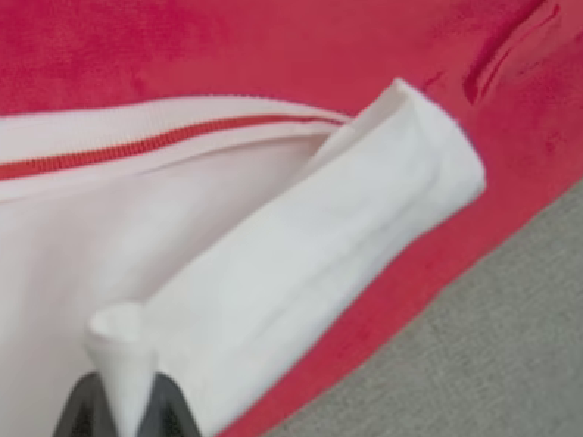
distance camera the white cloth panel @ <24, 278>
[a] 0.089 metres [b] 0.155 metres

[b] 0.155 metres

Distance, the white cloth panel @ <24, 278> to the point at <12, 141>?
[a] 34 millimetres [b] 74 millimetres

[a] 34 millimetres

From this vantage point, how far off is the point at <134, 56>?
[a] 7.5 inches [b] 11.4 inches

[a] 7.5 inches

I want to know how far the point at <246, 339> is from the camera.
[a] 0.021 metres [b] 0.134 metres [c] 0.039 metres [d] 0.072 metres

[b] 0.134 metres

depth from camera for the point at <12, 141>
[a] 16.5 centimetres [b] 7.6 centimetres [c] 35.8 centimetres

[a] 16.5 centimetres

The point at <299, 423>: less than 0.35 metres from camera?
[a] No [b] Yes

[b] Yes

